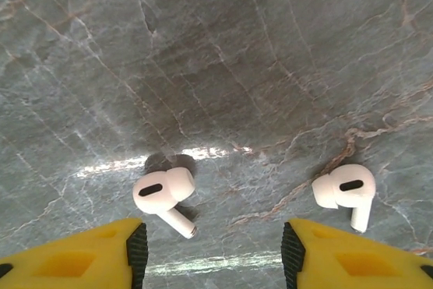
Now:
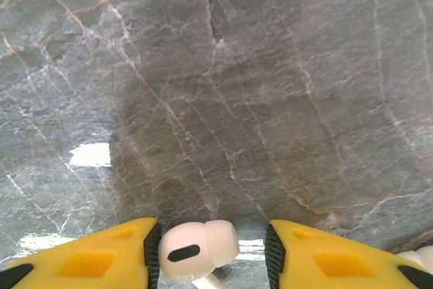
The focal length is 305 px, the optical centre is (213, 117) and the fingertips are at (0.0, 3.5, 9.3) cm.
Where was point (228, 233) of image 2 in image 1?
[186, 177]
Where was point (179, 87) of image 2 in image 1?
[132, 69]
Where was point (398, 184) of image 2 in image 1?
[303, 121]
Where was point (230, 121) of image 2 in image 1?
[172, 89]
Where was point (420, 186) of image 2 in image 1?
[320, 121]
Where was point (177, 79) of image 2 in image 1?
[129, 63]
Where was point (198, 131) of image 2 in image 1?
[150, 100]
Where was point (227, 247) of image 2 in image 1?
[185, 186]
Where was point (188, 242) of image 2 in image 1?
[154, 182]
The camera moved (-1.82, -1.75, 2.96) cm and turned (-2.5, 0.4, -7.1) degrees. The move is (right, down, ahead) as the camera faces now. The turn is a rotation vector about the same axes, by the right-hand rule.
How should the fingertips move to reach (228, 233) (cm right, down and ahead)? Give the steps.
Match in image 1: (186, 177)
Lens distortion: small
Corrected for the turn = (186, 177) rotated by (2.5, -0.4, 7.1) degrees = (178, 159)
Shift in y = 159 - 233 = -74 px
Pixels from centre = 159 - 117 = 42 px
Depth = (focal length * move down - pixels from centre * move ahead) / shift = (305 * (-1.75) - 42 * 2.96) / (-74) = (-533.75 - 124.32) / (-74) = -658.07 / (-74) = 8.9 cm
Right of the camera = (x - centre x) * depth / focal length = (228 - 213) * 8.9 / 305 = 0.4 cm
Down from the camera = (y - centre y) * depth / focal length = (233 - 117) * 8.9 / 305 = 3.4 cm
Offset = (right, down, depth) - fingertips = (0.4, 3.4, 8.9) - (0.0, 3.5, 9.3) = (0.4, -0.1, -0.4) cm
Between the fingers? yes
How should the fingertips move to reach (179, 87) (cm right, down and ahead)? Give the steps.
Match in image 1: (132, 69)
Lens distortion: small
Corrected for the turn = (132, 69) rotated by (2.5, -0.4, 7.1) degrees = (136, 45)
Shift in x = 136 - 179 = -43 px
Pixels from centre = 136 - 213 = -77 px
Depth = (focal length * move right - pixels from centre * move ahead) / shift = (305 * (-1.82) - (-77) * 2.96) / (-43) = (-555.1 - (-227.92)) / (-43) = -327.18 / (-43) = 7.6 cm
Right of the camera = (x - centre x) * depth / focal length = (179 - 213) * 7.6 / 305 = -0.8 cm
Down from the camera = (y - centre y) * depth / focal length = (87 - 117) * 7.6 / 305 = -0.7 cm
Offset = (right, down, depth) - fingertips = (-0.8, -0.7, 7.6) - (0.0, 3.5, 9.3) = (-0.8, -4.2, -1.7) cm
Between the fingers? no
